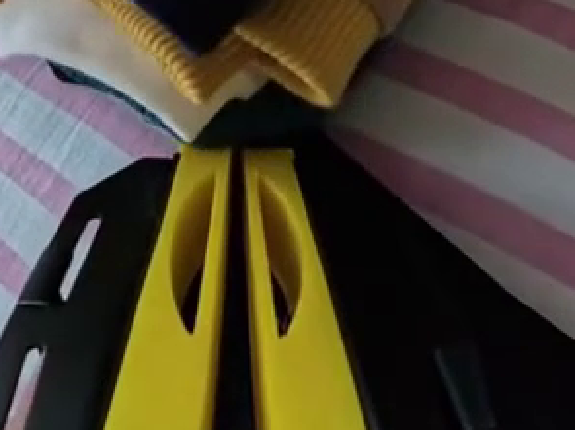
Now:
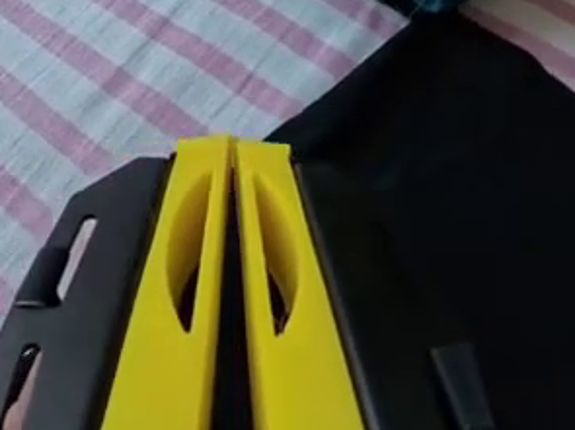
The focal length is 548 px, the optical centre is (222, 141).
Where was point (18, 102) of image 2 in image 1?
out of view
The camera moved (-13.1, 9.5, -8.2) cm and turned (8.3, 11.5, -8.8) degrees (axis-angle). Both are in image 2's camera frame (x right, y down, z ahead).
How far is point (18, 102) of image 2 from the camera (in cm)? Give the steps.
In image 1: out of view, so can't triangulate
Depth ≈ 25.1 cm
